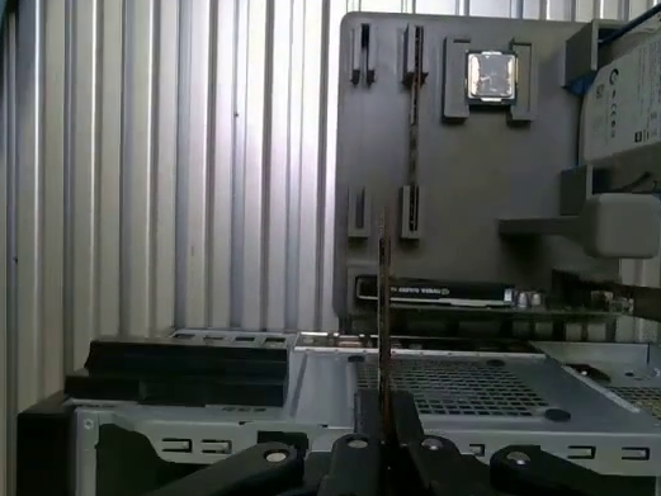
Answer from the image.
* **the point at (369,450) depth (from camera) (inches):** 4.5
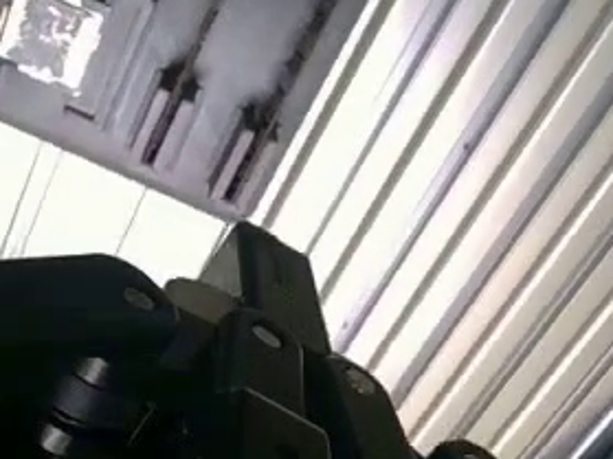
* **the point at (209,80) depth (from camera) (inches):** 13.6
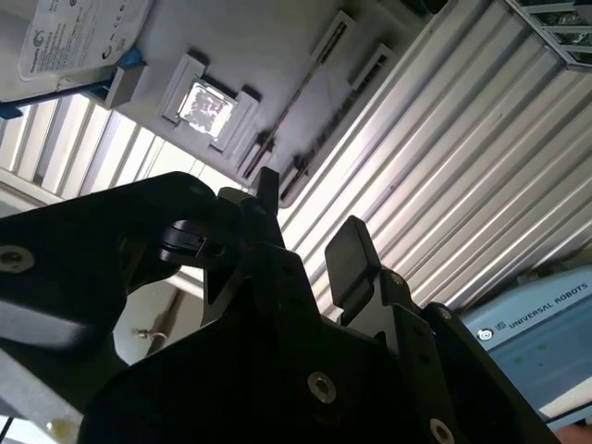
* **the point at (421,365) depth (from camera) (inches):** 3.1
